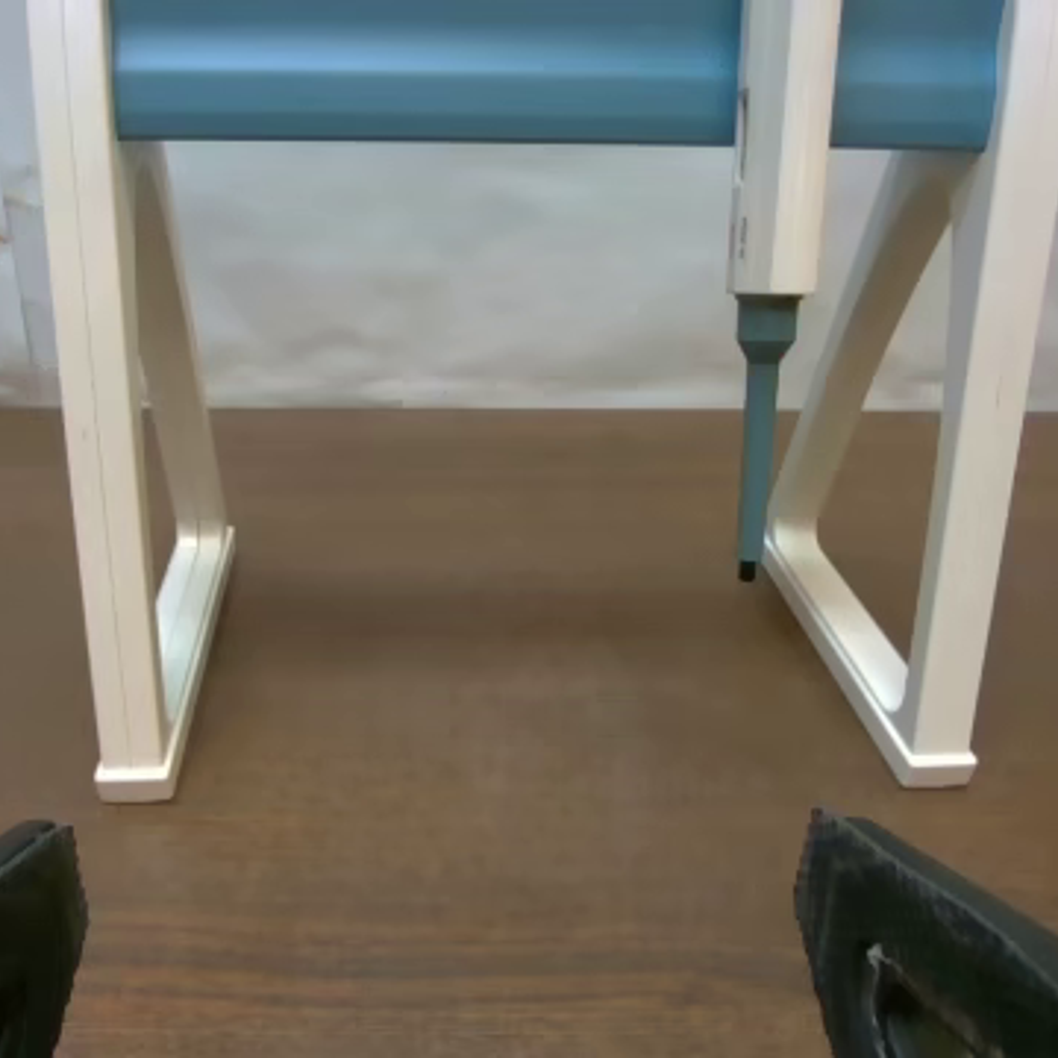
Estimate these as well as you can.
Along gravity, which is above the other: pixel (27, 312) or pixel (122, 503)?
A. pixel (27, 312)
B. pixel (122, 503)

B

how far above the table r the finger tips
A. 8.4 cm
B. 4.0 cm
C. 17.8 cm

C

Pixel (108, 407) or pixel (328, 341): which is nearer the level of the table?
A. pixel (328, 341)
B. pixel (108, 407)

A

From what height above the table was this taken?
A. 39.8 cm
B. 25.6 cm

B

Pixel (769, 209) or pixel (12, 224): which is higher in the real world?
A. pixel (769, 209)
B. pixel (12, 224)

A

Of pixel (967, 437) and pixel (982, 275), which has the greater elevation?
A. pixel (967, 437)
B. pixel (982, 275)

B

